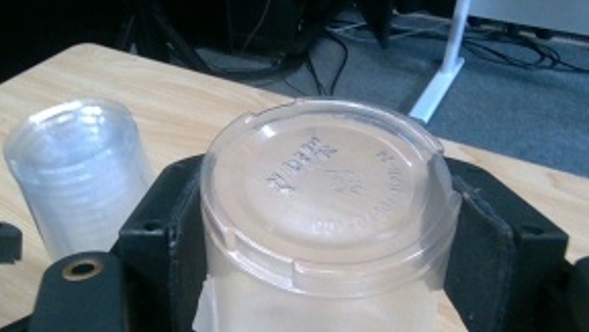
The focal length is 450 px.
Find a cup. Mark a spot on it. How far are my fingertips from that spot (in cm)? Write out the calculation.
Where the fingertips would meet: at (310, 195), depth ≈ 11.2 cm
Cup: at (76, 156), depth ≈ 17.2 cm
Forward = object depth - fingertip depth = 17.2 - 11.2 = 6.0 cm
Right of the fingertips ≈ -8.6 cm
Down from the fingertips ≈ -1.1 cm
Distance = √(forward² + right² + down²) = √(6.0² + (-8.6)² + (-1.1)²) = 10.5 cm
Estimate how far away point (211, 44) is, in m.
1.81
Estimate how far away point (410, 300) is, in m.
0.08
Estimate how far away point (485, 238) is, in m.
0.08
